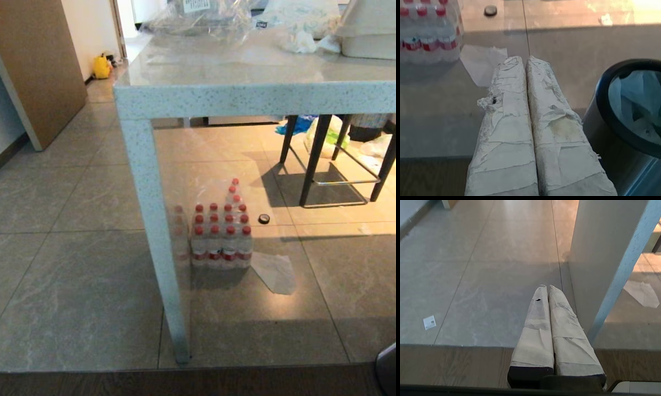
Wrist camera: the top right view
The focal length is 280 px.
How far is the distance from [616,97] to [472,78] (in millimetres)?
543

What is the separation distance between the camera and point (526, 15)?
1.185m

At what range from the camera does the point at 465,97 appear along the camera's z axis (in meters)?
0.908

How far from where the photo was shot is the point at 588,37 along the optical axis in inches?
43.65

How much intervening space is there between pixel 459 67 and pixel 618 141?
2.183ft

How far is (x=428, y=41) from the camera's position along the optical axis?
2.987 ft

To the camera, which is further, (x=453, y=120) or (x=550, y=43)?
(x=550, y=43)

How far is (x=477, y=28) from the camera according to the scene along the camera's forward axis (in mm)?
1122

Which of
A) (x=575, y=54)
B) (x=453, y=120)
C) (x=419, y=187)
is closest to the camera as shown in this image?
(x=419, y=187)

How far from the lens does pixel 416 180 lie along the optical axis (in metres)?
0.740

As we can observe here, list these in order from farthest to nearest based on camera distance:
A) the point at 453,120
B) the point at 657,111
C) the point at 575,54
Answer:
1. the point at 575,54
2. the point at 453,120
3. the point at 657,111

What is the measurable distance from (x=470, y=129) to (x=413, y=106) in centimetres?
20.9

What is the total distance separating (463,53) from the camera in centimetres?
102.7

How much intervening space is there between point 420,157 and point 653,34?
3.142ft

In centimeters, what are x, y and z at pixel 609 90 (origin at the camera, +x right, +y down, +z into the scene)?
(14.3, -1.4, 54.1)

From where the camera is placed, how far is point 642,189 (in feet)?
1.854

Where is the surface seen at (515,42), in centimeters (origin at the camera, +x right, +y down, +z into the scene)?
(-6.1, -21.0, 107.3)

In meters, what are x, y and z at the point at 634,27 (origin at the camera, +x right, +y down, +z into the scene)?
(0.408, -0.279, 1.155)

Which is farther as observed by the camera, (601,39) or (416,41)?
(601,39)

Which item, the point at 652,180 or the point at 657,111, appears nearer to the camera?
the point at 652,180

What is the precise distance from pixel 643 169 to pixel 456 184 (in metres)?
0.465

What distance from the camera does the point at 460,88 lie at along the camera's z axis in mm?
930

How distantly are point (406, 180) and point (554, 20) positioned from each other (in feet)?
2.665
